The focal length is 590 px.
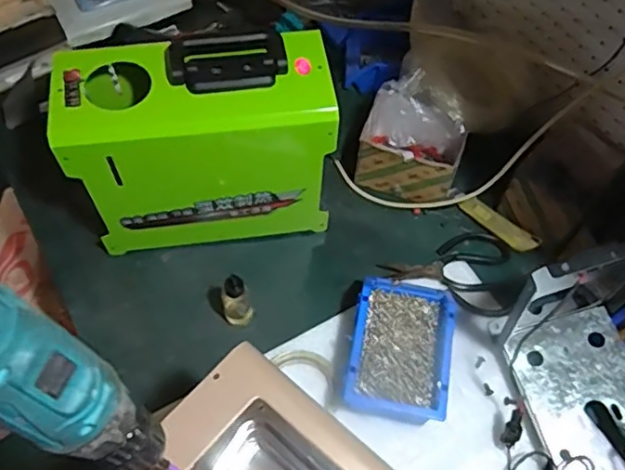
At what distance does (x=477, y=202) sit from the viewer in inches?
34.10

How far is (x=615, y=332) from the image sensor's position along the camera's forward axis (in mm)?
710

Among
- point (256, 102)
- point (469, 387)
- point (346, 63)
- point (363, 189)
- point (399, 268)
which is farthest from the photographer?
point (346, 63)

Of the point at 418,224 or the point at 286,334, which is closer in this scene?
the point at 286,334

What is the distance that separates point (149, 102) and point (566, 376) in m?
0.565

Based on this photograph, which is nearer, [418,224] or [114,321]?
[114,321]

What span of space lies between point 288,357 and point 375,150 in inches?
11.98

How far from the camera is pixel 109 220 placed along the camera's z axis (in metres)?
0.736

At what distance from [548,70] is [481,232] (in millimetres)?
234

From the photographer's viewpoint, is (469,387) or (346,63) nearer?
(469,387)

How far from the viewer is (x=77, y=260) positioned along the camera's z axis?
0.815 m

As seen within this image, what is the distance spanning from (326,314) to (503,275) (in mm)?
256

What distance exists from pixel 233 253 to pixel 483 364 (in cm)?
36.3

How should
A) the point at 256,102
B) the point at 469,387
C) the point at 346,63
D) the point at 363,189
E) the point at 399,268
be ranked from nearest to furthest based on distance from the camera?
1. the point at 256,102
2. the point at 469,387
3. the point at 399,268
4. the point at 363,189
5. the point at 346,63

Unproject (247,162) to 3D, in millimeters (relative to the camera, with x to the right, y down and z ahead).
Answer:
(-92, -104, 850)

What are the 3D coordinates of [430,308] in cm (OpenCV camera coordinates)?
(14.7, 9.2, 73.4)

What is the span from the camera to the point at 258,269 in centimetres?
81.1

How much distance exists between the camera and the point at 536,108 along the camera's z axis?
2.565 feet

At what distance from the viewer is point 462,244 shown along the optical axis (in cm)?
84.1

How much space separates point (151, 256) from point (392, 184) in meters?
0.355

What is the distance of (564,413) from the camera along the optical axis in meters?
0.668

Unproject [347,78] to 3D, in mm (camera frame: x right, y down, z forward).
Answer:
(57, -250, 953)

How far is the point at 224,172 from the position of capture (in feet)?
2.765
